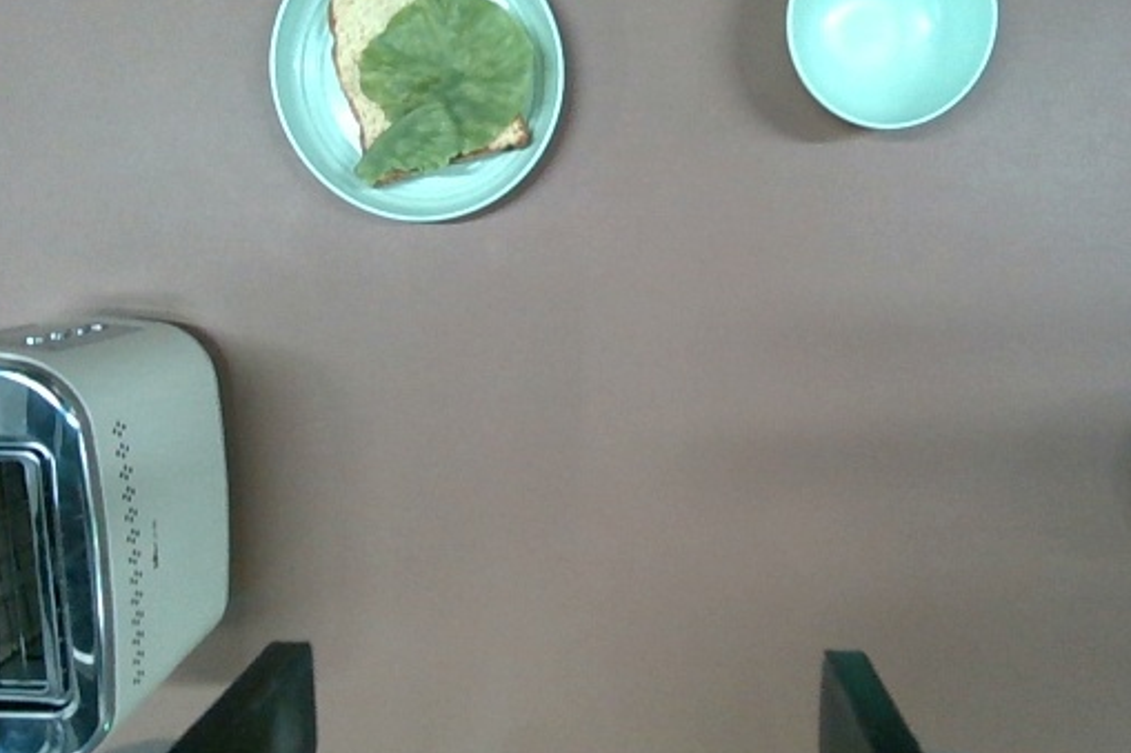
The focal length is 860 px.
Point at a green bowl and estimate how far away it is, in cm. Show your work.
Position in the image: (894, 12)
Edges: (787, 17), (996, 17)
Span in pixels = 996 - 787 = 209 px
Real span ≈ 13.5 cm
Depth = focal length · real span / span in pixels = 860 · 13.5 / 209 = 55.6 cm
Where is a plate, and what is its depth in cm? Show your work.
Position in the image: (316, 118)
Edges: (269, 68), (563, 68)
Span in pixels = 563 - 269 = 294 px
Real span ≈ 19.9 cm
Depth = focal length · real span / span in pixels = 860 · 19.9 / 294 = 58.2 cm
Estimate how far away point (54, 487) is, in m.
0.474
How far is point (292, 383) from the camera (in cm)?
64.6
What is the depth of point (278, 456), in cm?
65.6
